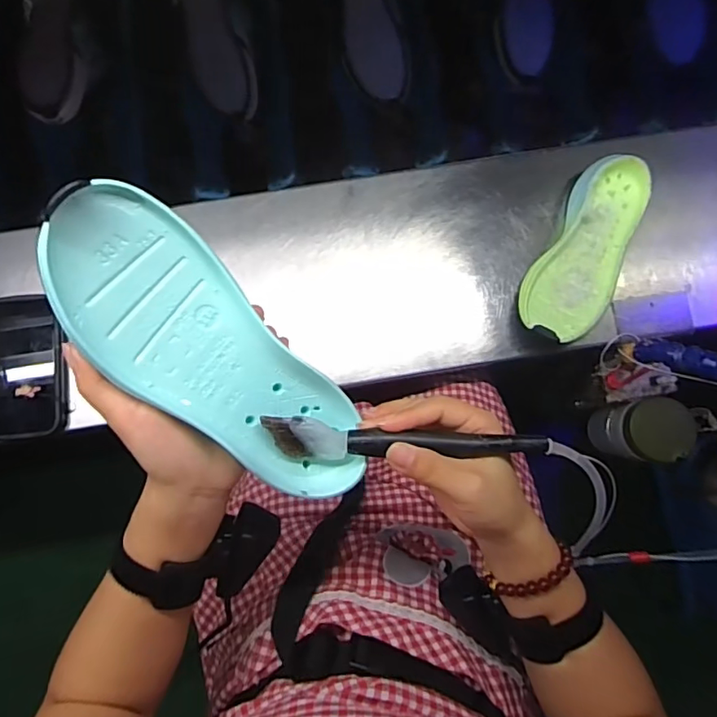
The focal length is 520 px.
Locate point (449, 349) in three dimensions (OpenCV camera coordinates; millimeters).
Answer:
(101, -10, 582)

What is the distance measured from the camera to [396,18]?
2.177ft

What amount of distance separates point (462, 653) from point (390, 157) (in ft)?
1.90

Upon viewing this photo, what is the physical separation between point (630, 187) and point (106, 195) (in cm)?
54.3

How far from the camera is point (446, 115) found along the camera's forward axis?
0.70 metres

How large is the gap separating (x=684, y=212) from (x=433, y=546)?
0.47m

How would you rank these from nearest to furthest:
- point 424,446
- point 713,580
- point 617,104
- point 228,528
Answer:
point 424,446 < point 228,528 < point 617,104 < point 713,580

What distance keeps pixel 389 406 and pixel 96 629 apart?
23.7 cm

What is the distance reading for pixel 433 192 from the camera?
24.06 inches

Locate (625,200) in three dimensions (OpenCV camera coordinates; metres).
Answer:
(0.297, -0.175, 0.583)

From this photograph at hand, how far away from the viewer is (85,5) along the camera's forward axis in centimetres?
68.9

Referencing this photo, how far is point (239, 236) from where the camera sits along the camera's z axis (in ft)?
1.97

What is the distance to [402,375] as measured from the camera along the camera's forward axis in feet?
1.93

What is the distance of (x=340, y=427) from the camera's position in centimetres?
34.1

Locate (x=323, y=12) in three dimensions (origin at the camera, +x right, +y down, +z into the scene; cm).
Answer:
(-4.5, -44.7, 67.6)

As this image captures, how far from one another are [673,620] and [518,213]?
119.7cm

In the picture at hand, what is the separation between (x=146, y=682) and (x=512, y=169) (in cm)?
60.8

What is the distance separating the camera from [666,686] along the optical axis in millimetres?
1409

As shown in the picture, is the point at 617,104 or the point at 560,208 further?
the point at 617,104

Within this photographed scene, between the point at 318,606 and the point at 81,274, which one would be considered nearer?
the point at 81,274

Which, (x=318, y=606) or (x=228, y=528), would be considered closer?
(x=228, y=528)

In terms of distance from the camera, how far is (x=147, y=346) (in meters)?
0.30

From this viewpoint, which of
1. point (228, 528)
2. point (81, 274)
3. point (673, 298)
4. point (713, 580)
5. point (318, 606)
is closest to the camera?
point (81, 274)
